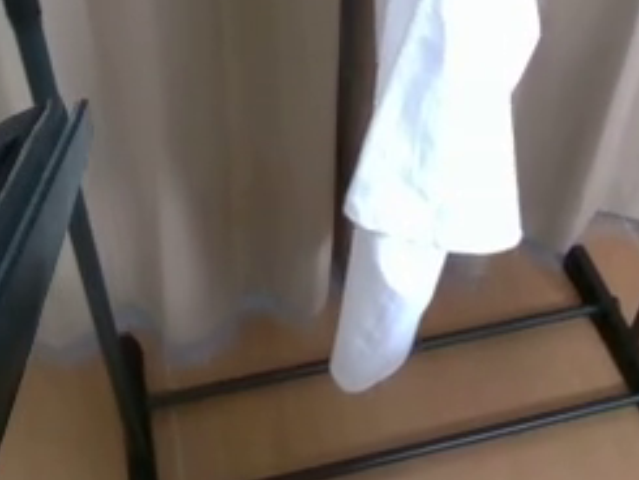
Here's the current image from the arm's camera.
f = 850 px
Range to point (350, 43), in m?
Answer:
1.077m
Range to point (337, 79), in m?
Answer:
1.069m
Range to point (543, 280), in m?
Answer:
1.494m
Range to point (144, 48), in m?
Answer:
0.936m
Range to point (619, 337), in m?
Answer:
1.386m
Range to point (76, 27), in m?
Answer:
0.933m
